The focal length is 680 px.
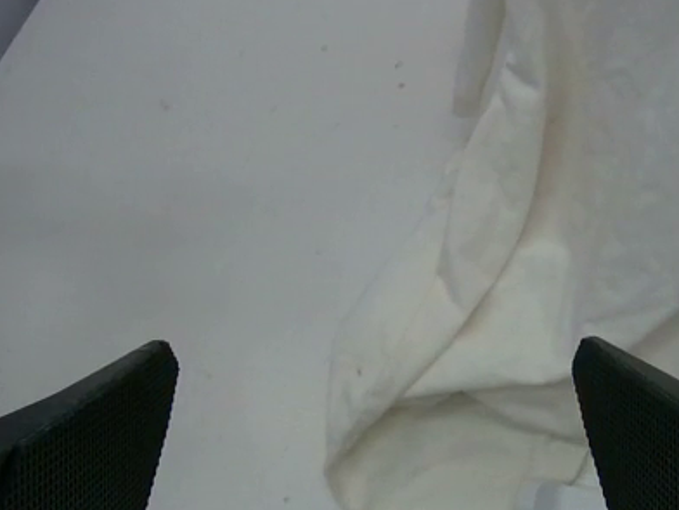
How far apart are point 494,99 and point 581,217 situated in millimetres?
91

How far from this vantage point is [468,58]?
0.47 meters

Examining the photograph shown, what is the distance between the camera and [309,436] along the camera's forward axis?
0.50m

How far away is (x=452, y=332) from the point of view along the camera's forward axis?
1.441 feet

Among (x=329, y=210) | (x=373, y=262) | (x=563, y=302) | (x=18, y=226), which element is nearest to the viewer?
(x=563, y=302)

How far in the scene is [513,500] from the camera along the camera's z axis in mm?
429

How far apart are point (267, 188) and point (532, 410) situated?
316mm

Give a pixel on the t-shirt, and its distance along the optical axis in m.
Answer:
(645,144), 0.341 m

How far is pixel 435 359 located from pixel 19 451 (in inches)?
14.45

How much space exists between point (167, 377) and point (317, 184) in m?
0.47

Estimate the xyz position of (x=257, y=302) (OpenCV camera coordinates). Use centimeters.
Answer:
(-6.8, 4.0, 57.4)

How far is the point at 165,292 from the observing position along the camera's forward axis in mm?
615

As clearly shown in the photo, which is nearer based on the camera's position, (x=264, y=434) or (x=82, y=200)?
(x=264, y=434)

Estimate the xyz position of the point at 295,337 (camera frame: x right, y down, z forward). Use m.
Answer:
(-0.035, 0.065, 0.545)

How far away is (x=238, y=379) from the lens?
545mm

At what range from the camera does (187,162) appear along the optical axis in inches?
27.07

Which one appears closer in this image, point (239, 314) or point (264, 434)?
point (264, 434)

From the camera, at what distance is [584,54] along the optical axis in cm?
37.9
